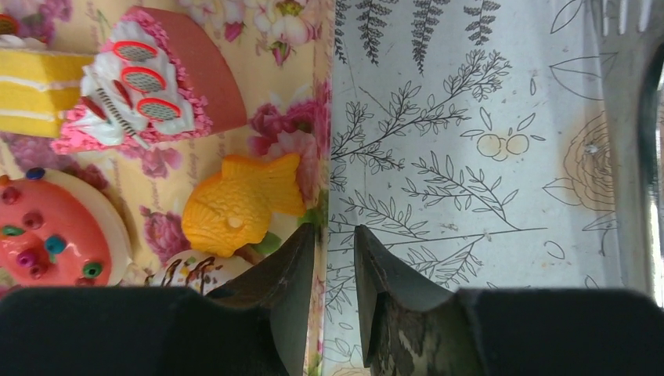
> What's the as-the-crow-flies distance from point (566, 273) to point (430, 244) (centimeters)?
Roughly 5.9 cm.
> Check: point (68, 215) nearer than 9 cm to camera? Return a boolean.
False
> Checking: how far is point (206, 218) from point (220, 253) (centimeters)?
Roughly 1.8 cm.
> Estimate the distance from the camera to point (220, 253). Give it in centimeters.
Roughly 15.3 cm.
> what depth is point (206, 218) at
Give it in centimeters.
Roughly 14.5 cm.
> What is the depth value of point (525, 59) (centimeters)?
Roughly 12.2 cm.
> Point (430, 244) is how far from the camera (centimeters)?
Roughly 15.3 cm.
> Calculate the distance from point (345, 99) to point (525, 59). Give it in centimeters.
Roughly 6.8 cm.
